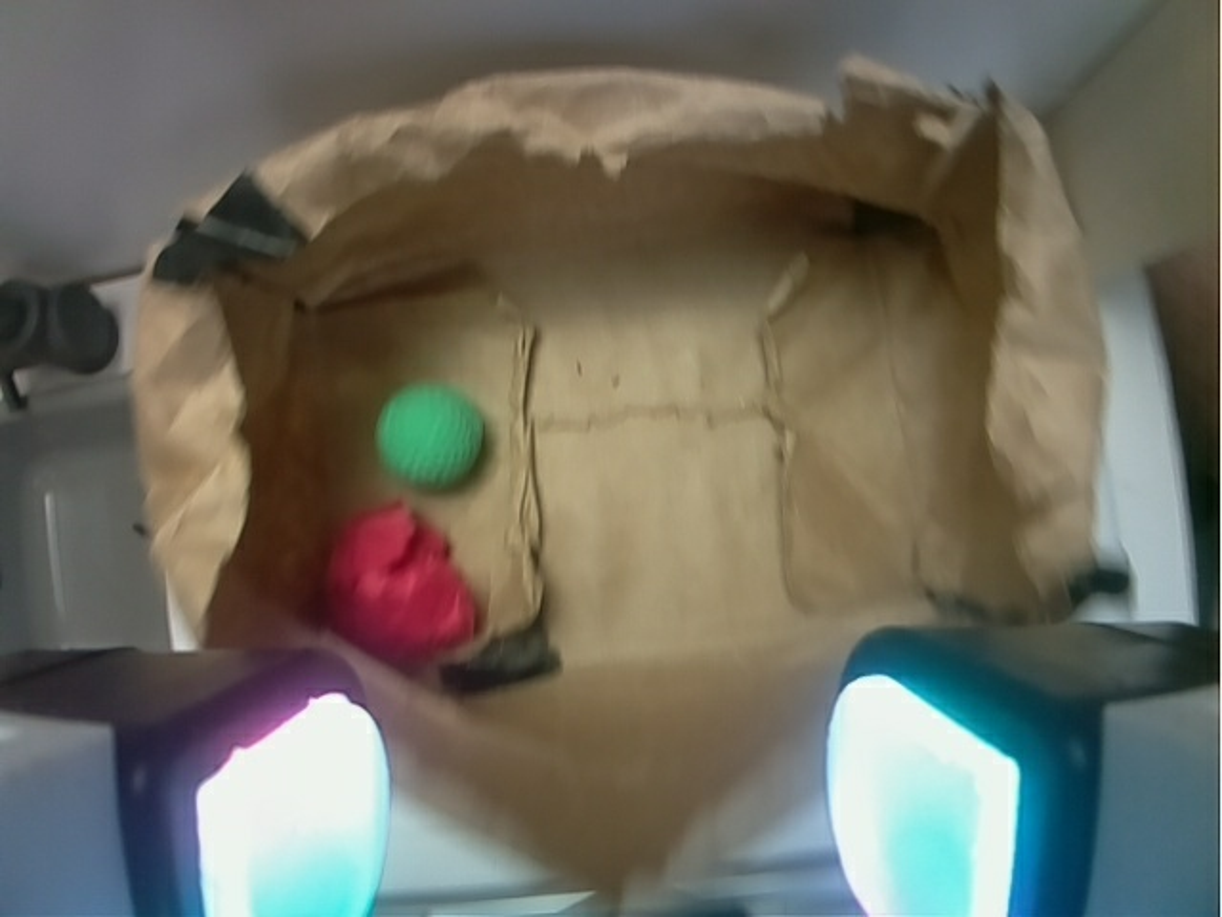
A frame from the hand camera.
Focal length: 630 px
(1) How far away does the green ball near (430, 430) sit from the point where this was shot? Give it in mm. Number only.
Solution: 237
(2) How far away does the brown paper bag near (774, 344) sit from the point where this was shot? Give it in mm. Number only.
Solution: 256
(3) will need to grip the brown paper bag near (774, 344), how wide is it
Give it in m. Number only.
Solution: 0.249
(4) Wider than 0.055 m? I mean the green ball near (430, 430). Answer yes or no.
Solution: No.
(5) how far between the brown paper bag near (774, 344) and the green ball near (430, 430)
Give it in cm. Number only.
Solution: 14.2
